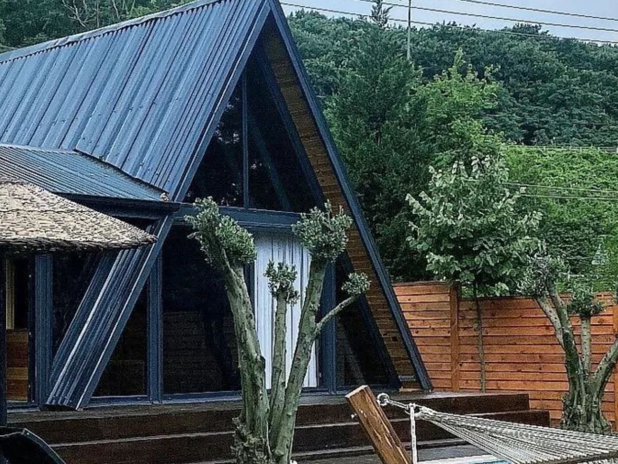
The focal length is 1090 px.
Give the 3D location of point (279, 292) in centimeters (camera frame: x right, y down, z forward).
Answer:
(-24, 50, 906)

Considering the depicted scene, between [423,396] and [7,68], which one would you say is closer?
[423,396]

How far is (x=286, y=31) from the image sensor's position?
12.6m

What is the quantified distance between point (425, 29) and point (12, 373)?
32268 millimetres

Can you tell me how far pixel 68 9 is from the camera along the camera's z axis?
115 ft

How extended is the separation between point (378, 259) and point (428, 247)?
179 cm

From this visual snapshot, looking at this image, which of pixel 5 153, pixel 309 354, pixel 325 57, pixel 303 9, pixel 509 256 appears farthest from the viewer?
pixel 303 9

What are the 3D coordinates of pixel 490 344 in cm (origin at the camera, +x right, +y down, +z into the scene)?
(247, 152, 1481)

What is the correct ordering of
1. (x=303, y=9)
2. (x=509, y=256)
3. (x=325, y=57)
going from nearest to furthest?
(x=509, y=256), (x=325, y=57), (x=303, y=9)

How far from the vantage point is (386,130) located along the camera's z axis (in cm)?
2066

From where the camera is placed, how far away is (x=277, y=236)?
1293 cm

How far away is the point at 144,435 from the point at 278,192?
423 centimetres

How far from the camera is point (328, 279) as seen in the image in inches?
529

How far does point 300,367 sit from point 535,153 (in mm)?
30048

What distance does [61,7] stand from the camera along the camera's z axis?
34.9m

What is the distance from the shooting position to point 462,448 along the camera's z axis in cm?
1136

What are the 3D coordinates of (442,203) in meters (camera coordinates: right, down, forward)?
(1.84, -0.39, 14.92)

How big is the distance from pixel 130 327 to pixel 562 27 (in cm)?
4021

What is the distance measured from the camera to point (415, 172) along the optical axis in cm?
2024

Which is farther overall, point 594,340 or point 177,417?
point 594,340

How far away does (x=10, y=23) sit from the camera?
34479 millimetres

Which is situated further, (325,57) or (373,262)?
(325,57)

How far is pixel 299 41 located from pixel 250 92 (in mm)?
23475
